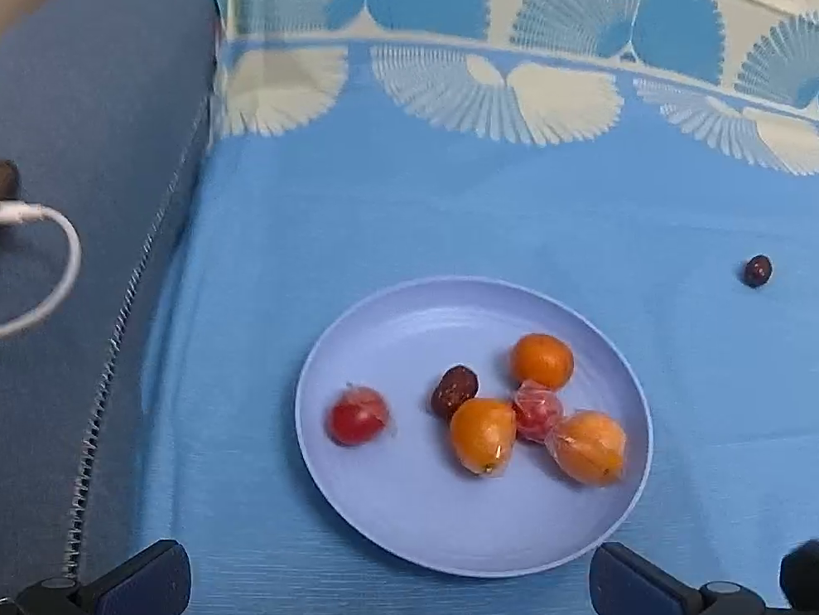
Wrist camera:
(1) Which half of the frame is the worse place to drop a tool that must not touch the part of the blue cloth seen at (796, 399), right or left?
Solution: right
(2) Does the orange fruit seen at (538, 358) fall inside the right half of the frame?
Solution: yes
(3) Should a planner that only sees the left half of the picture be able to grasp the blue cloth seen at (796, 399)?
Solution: no
